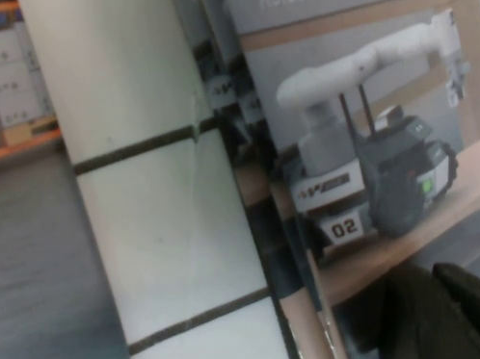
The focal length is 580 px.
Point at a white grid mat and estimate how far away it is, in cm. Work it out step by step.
Location: (141, 115)
Edges: (76, 174), (218, 130)
Size in the image = √((218 - 76)² + (174 - 130)²) = 149 px
Actual size ≈ 3.1 cm
Distance = focal length · actual size / size in the image = 580 · 3.1 / 149 = 12.1 cm
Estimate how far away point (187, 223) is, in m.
0.124
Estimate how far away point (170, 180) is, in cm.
12.2
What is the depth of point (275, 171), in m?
0.121
